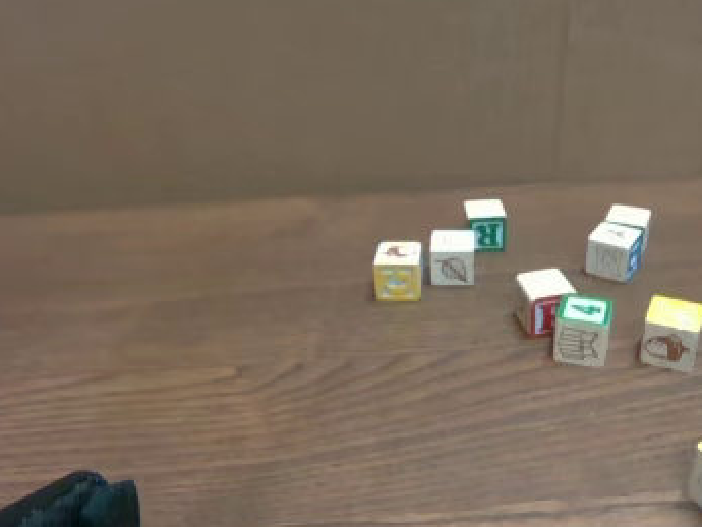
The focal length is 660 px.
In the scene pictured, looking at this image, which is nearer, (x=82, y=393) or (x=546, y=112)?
(x=82, y=393)

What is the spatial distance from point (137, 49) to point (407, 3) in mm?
238

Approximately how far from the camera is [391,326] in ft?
1.41

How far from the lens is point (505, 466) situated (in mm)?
311

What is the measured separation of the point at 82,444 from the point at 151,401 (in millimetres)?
41

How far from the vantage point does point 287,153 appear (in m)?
0.64

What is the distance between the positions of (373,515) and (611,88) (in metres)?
0.45

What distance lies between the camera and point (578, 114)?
1.930 feet

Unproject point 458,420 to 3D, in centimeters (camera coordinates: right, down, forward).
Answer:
(5.8, 8.3, 34.4)

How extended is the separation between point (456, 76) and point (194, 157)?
0.841ft

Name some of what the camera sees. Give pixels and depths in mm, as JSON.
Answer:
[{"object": "cardboard wall", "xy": [395, 33], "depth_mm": 572}]

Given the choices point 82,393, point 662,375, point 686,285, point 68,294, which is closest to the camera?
point 662,375

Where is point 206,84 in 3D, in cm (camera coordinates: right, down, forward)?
(-12.5, -15.9, 61.3)

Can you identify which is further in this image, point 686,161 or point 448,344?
point 686,161

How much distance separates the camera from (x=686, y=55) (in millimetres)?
554

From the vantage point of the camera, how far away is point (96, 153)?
65.7cm

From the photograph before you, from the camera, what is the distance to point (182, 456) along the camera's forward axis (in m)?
0.34

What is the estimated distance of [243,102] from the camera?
61.6cm
